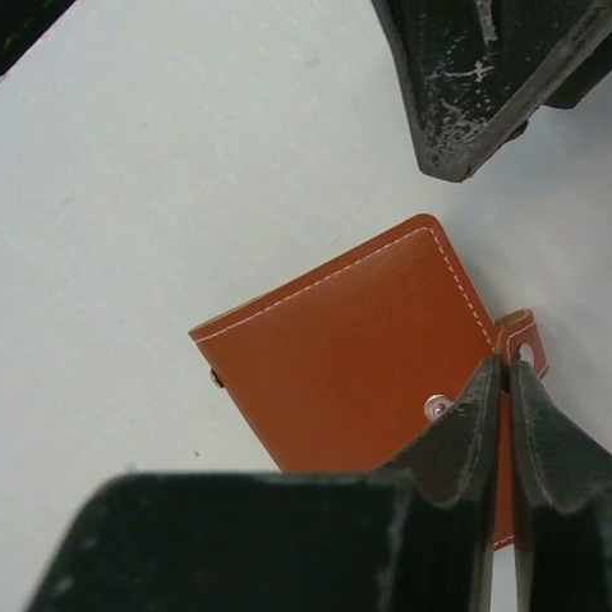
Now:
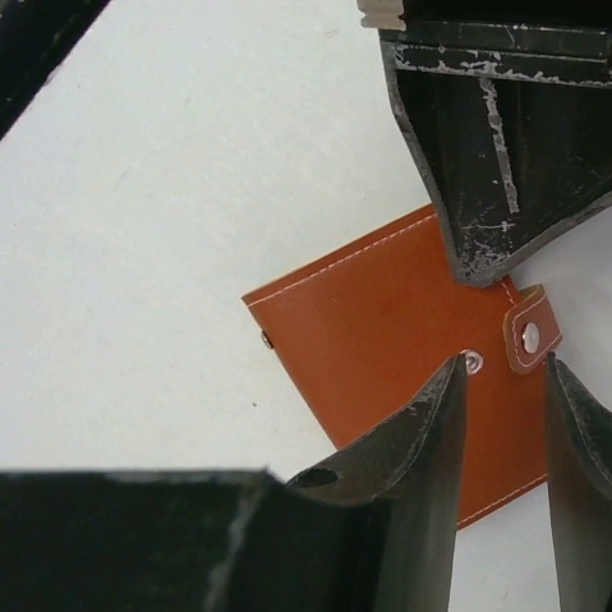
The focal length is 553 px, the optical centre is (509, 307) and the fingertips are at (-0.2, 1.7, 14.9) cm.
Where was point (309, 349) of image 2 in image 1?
[266, 388]
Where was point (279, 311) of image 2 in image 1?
[232, 347]
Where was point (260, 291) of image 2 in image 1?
[211, 326]
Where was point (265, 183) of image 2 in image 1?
[225, 217]
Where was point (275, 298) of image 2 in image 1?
[228, 333]
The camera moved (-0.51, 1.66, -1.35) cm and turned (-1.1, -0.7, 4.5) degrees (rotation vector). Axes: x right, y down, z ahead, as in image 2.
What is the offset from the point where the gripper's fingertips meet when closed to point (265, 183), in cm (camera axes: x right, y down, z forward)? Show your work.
Match in image 1: (225, 217)
Lens distortion: small
Corrected for the turn = (225, 217) rotated by (1.1, 0.7, -4.5) degrees = (226, 229)
Disparity in y = 229 − 183 = 46 px
Pixels from centre = 229 − 307 = -78 px
Depth = (focal length × move down − pixels from centre × move ahead) / disparity = (553 × 1.66 − (-78) × (-1.35)) / 46 = (917.98 − 105.3) / 46 = 812.68 / 46 = 17.7 cm
Right of the camera = (x − centre x) × depth / focal length = (265 − 509) × 17.7 / 553 = -7.8 cm
Down from the camera = (y − centre y) × depth / focal length = (183 − 307) × 17.7 / 553 = -4.0 cm
From the fingertips = (right, down, depth) − fingertips = (-7.8, -4.0, 17.7) − (-0.2, 1.7, 14.9) = (-7.6, -5.7, 2.8) cm
Between the fingers? no
